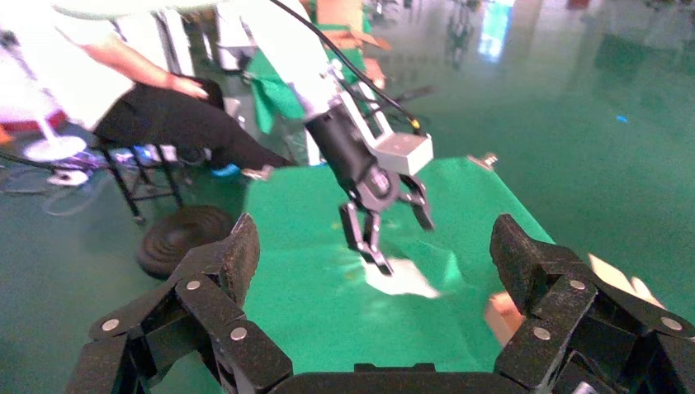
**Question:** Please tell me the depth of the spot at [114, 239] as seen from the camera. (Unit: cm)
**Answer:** Estimated at 172.7 cm.

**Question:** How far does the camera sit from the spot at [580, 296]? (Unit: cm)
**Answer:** Roughly 9.1 cm.

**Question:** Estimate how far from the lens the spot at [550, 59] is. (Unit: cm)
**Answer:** Roughly 351.7 cm.

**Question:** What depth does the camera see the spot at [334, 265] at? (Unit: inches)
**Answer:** 25.6 in from the camera.

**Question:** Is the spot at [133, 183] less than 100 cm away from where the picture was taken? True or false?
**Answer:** false

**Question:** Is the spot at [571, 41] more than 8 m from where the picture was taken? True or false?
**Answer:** false

